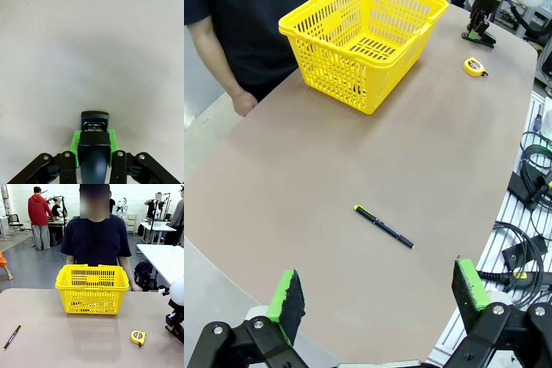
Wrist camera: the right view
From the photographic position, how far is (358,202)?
52.9 cm

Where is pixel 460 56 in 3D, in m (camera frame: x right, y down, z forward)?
(0.287, -0.390, 0.758)

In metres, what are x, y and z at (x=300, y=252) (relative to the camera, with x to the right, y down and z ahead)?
(-0.120, 0.123, 0.477)

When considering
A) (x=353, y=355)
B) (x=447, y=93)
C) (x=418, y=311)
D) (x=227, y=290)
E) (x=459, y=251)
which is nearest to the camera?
(x=353, y=355)

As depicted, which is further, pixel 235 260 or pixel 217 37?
pixel 217 37

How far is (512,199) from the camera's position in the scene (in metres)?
0.726

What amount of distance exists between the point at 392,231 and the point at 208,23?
68.0 centimetres

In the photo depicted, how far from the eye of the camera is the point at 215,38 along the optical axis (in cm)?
60.9

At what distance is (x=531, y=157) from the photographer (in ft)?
2.628

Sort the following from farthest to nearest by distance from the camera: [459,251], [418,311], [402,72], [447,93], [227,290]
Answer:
1. [227,290]
2. [447,93]
3. [402,72]
4. [459,251]
5. [418,311]

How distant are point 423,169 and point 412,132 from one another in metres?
0.094

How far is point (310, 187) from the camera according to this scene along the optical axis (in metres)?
0.533

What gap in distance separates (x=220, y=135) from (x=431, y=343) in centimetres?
168.4

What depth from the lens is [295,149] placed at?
0.565 metres

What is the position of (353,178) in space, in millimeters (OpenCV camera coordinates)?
(-29, -11, 549)

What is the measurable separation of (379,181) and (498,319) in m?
0.470

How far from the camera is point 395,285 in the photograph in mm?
467

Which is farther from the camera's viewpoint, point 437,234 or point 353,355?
point 437,234

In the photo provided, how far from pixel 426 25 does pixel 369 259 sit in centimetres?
48.1

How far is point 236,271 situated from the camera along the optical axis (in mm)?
449

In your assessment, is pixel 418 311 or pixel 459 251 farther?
pixel 459 251

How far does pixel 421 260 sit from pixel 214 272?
1.205 metres

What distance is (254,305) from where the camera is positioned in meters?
1.195
